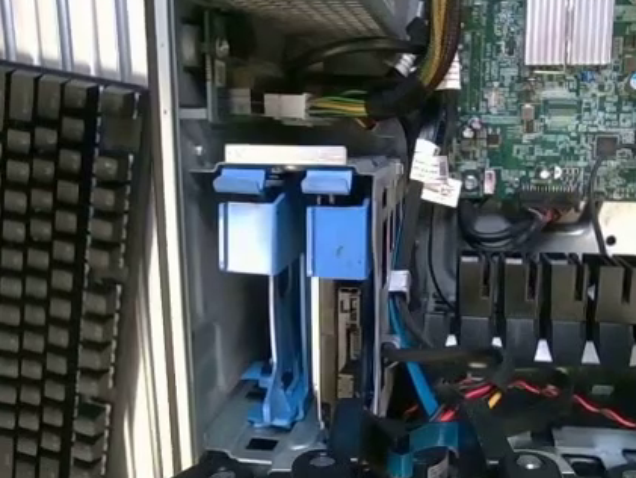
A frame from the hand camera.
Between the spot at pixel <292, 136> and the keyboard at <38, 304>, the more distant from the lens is the keyboard at <38, 304>.
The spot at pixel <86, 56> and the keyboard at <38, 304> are 0.165m apart.
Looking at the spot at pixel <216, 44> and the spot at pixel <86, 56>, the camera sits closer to the spot at pixel <216, 44>.
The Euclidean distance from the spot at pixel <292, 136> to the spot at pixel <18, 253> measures 0.219m.
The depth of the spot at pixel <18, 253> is 0.398m.
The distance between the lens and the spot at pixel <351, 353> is 0.227m.
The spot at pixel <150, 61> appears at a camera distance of 0.381m.
